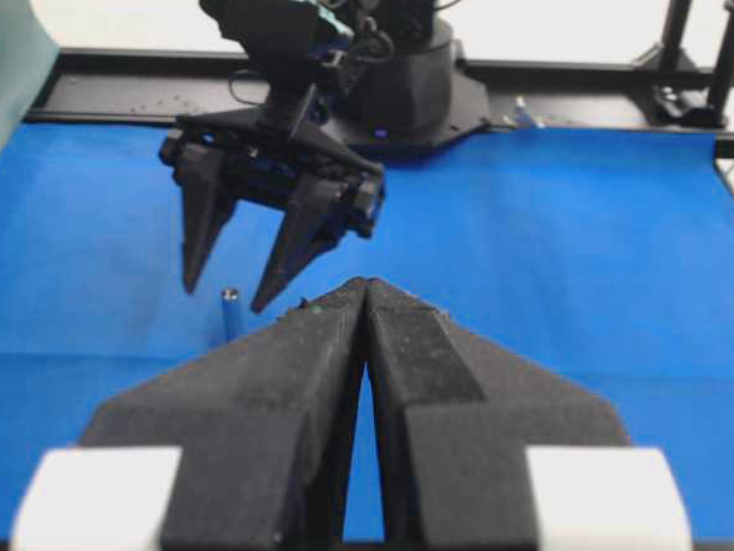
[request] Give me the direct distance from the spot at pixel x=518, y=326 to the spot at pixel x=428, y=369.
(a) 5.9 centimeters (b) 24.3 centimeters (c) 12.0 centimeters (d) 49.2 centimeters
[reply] d
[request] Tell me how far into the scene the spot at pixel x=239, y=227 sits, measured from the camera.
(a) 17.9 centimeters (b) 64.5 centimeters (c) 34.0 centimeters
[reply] b
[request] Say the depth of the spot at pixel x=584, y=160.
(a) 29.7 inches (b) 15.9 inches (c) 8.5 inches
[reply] a
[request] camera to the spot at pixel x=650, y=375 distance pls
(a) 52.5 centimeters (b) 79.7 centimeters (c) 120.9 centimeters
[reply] a
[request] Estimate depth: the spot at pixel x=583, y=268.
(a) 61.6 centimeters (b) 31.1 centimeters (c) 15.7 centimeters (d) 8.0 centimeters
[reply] a
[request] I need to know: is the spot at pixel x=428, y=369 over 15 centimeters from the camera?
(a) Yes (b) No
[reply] b
